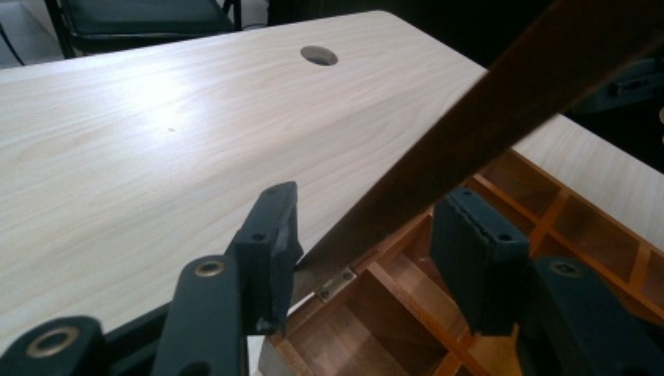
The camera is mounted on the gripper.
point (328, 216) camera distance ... 26.8 cm.
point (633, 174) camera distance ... 43.2 cm.
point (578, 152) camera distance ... 43.7 cm.
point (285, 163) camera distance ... 29.5 cm.
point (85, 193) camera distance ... 23.1 cm.
